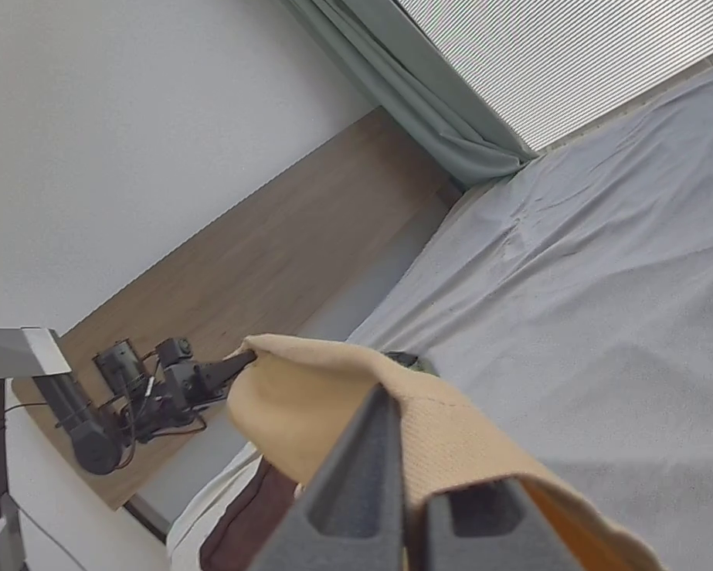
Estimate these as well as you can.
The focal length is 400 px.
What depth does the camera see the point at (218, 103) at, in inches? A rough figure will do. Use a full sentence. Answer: The point at (218, 103) is at a depth of 46 in.
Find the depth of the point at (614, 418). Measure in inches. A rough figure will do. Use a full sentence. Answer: The point at (614, 418) sits 13 in from the camera.
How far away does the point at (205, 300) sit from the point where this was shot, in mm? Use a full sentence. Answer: The z-distance from the camera to the point at (205, 300) is 1073 mm.
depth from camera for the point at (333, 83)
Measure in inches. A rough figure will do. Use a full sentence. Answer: The depth of the point at (333, 83) is 53 in.
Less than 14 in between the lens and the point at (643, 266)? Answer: no
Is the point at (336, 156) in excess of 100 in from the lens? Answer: no
